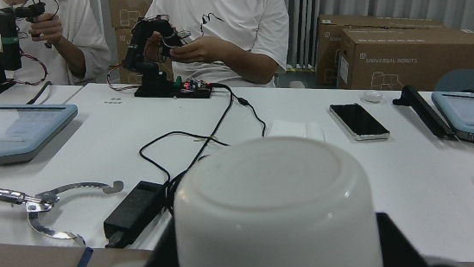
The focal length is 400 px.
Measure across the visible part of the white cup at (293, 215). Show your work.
True span ~ 5.9 cm
Edges: (174, 215), (375, 215)
Apparent span = 375 - 174 = 201 px
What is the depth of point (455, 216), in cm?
62.9
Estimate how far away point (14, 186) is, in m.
0.687
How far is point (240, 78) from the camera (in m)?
1.389
